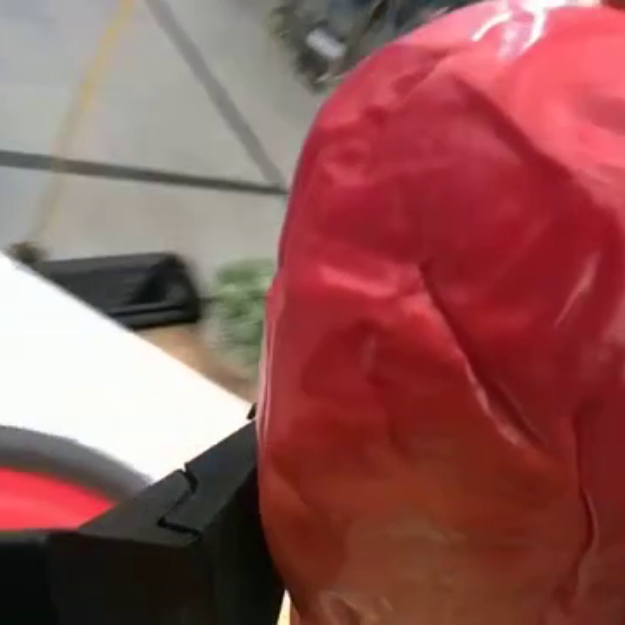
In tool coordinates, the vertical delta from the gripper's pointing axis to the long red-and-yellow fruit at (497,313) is 1.4in up.
